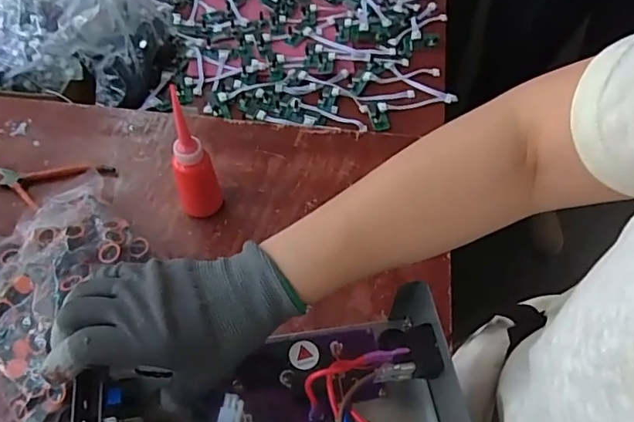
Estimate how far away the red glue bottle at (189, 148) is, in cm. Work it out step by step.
Edges: (170, 84), (208, 218)
Real size ≈ 15.2 cm
Size in the image = sqrt((208 - 170)^2 + (218 - 84)^2) = 139 px
Focal length ≈ 510 px
Depth = focal length * real size / size in the image = 510 * 15.2 / 139 = 55.8 cm
